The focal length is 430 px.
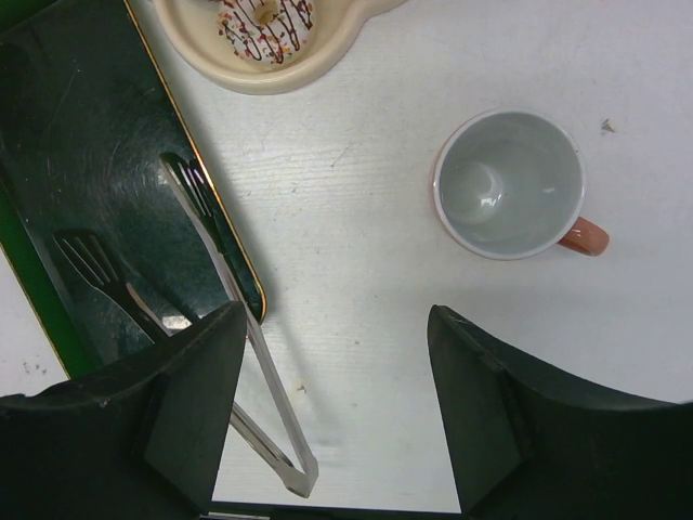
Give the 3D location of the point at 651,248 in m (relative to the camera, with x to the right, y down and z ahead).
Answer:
(0.233, -0.007, 0.320)

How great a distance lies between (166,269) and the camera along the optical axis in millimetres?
349

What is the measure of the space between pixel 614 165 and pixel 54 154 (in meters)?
0.44

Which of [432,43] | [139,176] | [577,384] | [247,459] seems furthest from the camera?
[247,459]

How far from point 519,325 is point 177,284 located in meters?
0.28

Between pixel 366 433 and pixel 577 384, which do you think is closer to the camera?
pixel 577 384

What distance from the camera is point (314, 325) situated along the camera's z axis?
349mm

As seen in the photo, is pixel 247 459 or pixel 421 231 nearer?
pixel 421 231

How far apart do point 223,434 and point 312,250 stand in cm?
22.5

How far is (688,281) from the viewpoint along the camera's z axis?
1.052 feet

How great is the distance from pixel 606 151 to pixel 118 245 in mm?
391

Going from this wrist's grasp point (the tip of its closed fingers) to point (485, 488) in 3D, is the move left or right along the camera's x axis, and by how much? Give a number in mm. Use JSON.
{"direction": "right", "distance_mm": 33}

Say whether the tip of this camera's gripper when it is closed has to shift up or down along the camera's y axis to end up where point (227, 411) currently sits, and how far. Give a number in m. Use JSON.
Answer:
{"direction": "down", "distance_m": 0.028}

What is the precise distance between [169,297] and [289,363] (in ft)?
0.37

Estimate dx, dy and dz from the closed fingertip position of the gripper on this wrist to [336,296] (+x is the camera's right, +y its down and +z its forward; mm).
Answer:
(-4, 12, 195)

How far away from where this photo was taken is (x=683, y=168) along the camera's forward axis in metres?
0.31

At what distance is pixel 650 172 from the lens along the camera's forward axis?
12.39 inches

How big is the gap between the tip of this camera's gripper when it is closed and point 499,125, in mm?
152

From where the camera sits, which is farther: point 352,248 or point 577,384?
point 352,248

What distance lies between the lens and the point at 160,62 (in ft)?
1.10

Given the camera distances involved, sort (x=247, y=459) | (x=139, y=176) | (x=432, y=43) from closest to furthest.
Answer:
(x=432, y=43), (x=139, y=176), (x=247, y=459)

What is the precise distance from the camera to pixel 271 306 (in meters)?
0.35

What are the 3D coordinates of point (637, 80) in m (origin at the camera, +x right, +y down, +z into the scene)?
(0.215, -0.130, 0.309)

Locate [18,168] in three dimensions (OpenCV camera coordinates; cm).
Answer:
(-27.1, -7.5, 35.1)

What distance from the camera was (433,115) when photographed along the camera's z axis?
324 mm

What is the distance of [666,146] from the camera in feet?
1.02

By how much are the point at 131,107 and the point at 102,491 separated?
0.34 metres
